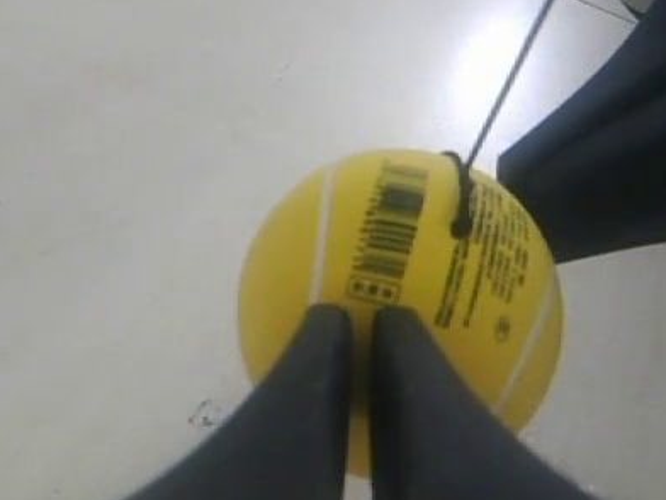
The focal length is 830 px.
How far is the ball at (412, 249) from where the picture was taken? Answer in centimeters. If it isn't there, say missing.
Roughly 13.4 cm.

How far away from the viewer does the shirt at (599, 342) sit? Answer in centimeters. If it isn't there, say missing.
missing

